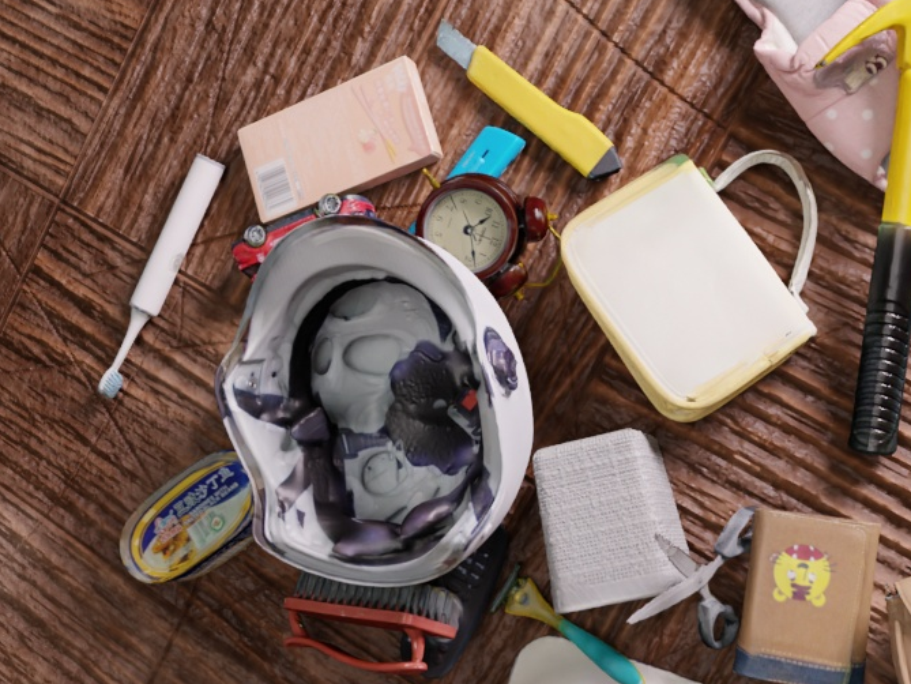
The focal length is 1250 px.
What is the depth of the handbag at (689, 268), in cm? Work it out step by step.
Opposite edges: (598, 327), (811, 185)
True size ≈ 18.0 cm
Apparent size = √((811 − 598)² + (327 − 185)²) = 256 px
Depth = focal length × true size / apparent size = 1250 × 18.0 / 256 = 87.9 cm
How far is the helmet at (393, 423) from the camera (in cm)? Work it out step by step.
Opposite edges: (372, 220), (372, 587)
True size ≈ 26.5 cm
Apparent size = 587 − 220 = 367 px
Depth = focal length × true size / apparent size = 1250 × 26.5 / 367 = 90.3 cm
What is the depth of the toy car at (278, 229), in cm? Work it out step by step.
Opposite edges: (233, 260), (365, 196)
True size ≈ 11.6 cm
Apparent size = √((365 − 233)² + (260 − 196)²) = 147 px
Depth = focal length × true size / apparent size = 1250 × 11.6 / 147 = 98.6 cm
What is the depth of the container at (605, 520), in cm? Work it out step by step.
Opposite edges: (593, 435), (631, 601)
True size ≈ 11.9 cm
Apparent size = √((631 − 593)² + (601 − 435)²) = 170 px
Depth = focal length × true size / apparent size = 1250 × 11.9 / 170 = 87.5 cm
